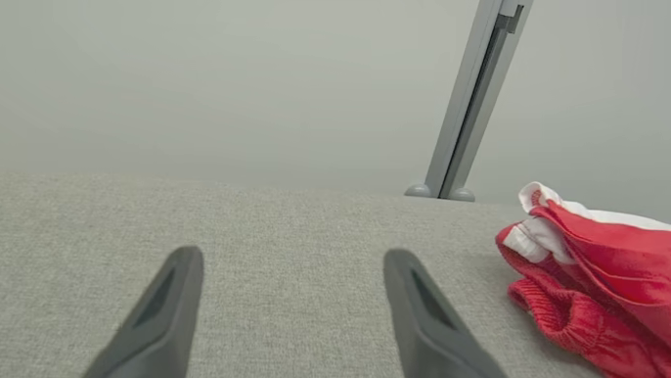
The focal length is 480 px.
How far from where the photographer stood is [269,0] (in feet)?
1.941

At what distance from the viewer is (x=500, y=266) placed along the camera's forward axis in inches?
12.82

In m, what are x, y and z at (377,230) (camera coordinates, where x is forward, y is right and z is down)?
(0.350, 0.030, 0.031)

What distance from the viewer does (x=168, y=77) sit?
0.618 m

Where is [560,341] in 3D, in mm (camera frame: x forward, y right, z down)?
(242, 115, 78)

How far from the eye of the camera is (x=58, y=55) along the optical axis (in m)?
0.589

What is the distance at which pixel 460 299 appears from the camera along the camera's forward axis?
11.17 inches

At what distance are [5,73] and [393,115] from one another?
508mm

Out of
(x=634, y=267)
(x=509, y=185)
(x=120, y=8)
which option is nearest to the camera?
(x=634, y=267)

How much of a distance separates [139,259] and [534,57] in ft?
1.918

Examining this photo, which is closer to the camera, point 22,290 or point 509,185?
point 22,290

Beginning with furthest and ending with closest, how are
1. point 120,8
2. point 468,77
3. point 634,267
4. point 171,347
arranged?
point 468,77, point 120,8, point 634,267, point 171,347

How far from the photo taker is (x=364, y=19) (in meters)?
0.614

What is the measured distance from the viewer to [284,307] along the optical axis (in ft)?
0.832

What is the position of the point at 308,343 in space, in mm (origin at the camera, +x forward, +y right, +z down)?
(232, -13, 77)

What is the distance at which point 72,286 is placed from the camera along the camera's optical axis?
9.62 inches

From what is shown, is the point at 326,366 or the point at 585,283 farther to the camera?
the point at 585,283

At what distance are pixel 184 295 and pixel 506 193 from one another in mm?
728

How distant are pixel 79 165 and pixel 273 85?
295mm

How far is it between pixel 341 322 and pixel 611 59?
615 mm

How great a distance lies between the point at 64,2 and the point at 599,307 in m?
0.624

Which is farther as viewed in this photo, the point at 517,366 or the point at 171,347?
the point at 517,366

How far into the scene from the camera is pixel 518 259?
0.293m
